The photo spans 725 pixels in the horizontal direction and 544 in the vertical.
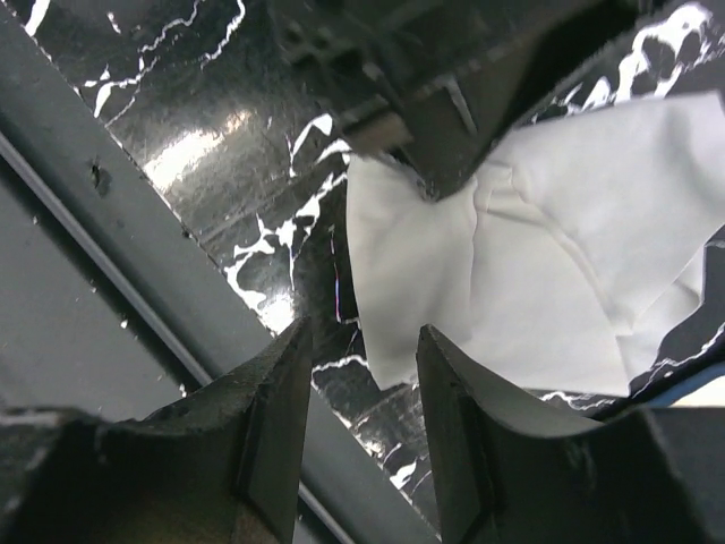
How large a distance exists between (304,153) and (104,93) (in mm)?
76

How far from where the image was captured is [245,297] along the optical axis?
0.176 meters

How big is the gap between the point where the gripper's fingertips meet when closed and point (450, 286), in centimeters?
4.6

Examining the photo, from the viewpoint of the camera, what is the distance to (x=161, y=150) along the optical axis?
0.542 ft

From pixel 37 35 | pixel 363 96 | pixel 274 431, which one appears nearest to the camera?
pixel 363 96

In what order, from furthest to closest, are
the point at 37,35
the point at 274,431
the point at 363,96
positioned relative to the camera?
the point at 37,35 > the point at 274,431 > the point at 363,96

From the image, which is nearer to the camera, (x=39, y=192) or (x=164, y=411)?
(x=164, y=411)

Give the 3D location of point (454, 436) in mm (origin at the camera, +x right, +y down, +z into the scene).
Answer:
(18, 32, 90)

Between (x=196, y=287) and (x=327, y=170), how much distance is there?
0.232 feet

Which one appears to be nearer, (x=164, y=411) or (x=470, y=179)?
(x=164, y=411)

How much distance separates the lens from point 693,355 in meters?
0.185

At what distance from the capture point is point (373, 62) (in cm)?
6.1

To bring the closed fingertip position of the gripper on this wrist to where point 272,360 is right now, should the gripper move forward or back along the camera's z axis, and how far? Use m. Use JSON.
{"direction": "back", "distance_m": 0.041}

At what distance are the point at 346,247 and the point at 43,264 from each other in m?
0.118

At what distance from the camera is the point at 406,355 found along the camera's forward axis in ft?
0.583

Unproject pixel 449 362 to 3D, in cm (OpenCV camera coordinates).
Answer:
(1.9, 2.0, 10.5)

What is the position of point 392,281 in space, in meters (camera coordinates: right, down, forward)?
(0.010, 0.002, 0.171)

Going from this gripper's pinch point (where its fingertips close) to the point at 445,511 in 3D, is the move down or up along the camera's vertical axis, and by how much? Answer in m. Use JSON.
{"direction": "down", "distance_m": 0.035}

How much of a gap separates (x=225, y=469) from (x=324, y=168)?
0.126 meters

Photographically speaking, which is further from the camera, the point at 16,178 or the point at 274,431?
the point at 16,178

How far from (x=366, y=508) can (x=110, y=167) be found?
0.180m

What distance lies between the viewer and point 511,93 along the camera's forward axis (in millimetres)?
112

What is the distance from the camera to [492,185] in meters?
0.168

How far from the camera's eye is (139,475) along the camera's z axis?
0.151 ft

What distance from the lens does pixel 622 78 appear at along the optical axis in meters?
0.164

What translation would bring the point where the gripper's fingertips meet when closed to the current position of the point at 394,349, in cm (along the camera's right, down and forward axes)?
(1.3, 1.0, 2.8)

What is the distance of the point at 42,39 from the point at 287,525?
18.2 cm
